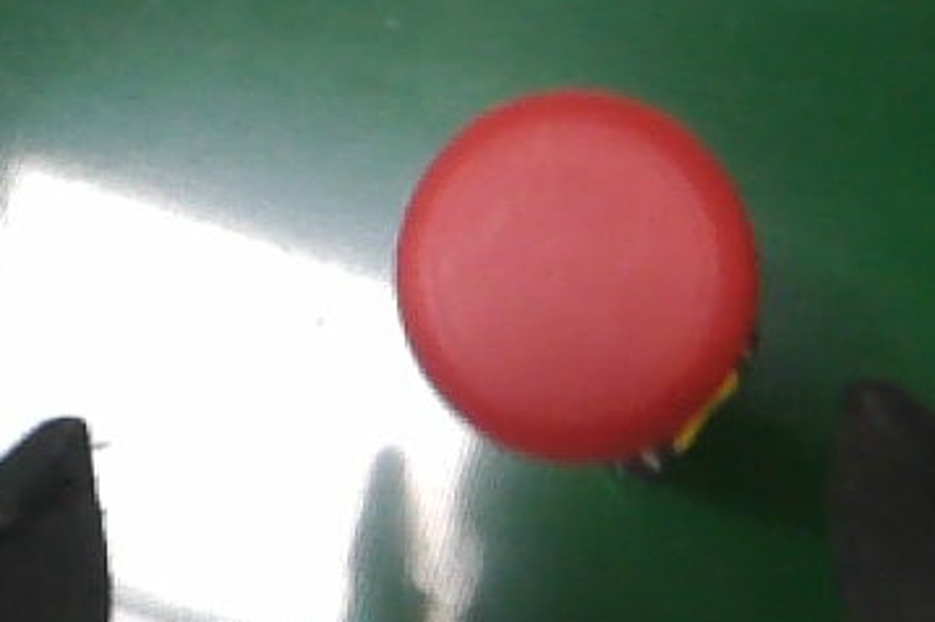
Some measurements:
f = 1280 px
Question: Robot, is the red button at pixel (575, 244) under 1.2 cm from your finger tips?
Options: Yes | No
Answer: No

